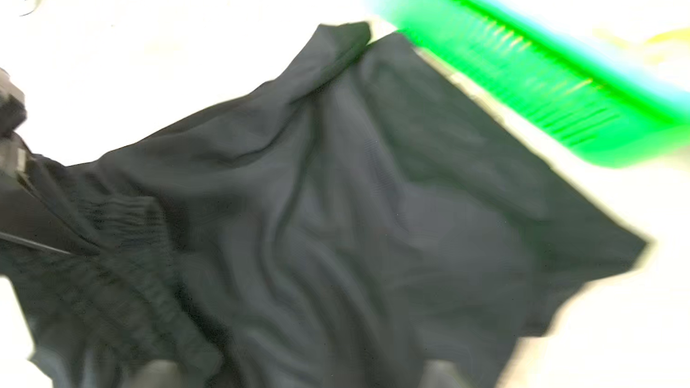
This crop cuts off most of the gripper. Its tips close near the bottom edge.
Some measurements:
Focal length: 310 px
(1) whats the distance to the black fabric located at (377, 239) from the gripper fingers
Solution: Around 148 millimetres to the black fabric located at (377, 239).
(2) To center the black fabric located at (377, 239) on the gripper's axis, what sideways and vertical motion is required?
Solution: The sideways and vertical offset from the gripper's axis to the black fabric located at (377, 239) is 55 millimetres right and 35 millimetres down.
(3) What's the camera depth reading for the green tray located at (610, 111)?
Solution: Around 198 millimetres.
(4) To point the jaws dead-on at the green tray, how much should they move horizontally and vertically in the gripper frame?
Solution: You'd go 197 millimetres right and 50 millimetres up.
